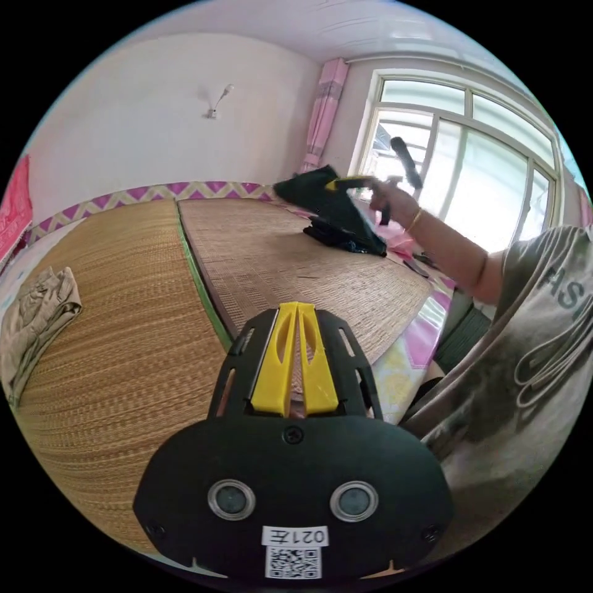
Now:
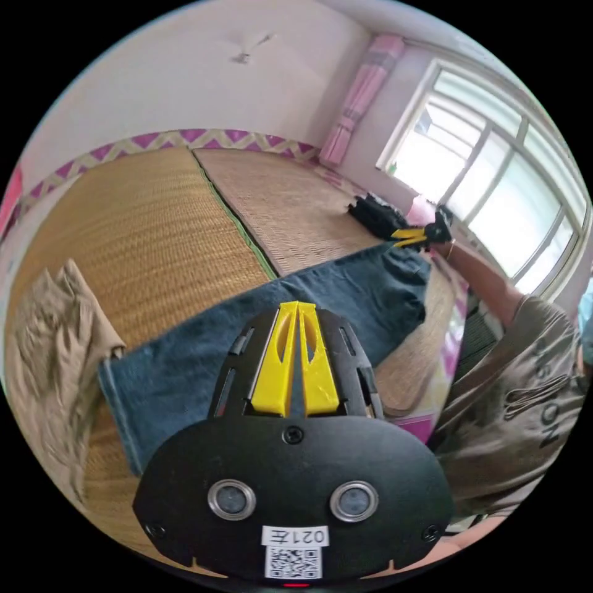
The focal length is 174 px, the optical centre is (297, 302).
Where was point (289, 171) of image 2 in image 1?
[258, 210]
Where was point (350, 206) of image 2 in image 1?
[308, 227]
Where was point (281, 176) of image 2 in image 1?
[249, 214]
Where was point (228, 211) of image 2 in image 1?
[187, 240]
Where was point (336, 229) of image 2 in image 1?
[287, 245]
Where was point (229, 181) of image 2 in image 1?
[197, 221]
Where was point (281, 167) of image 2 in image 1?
[253, 207]
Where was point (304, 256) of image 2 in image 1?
[241, 264]
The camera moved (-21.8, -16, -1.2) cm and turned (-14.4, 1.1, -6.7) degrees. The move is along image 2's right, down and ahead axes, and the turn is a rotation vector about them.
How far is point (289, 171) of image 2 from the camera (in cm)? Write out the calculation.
Match in image 1: (258, 210)
Lens distortion: too large to triangulate
Estimated depth: about 134.2 cm
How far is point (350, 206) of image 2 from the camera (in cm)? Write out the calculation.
Match in image 1: (308, 227)
Lens distortion: too large to triangulate
Estimated depth: about 100.2 cm
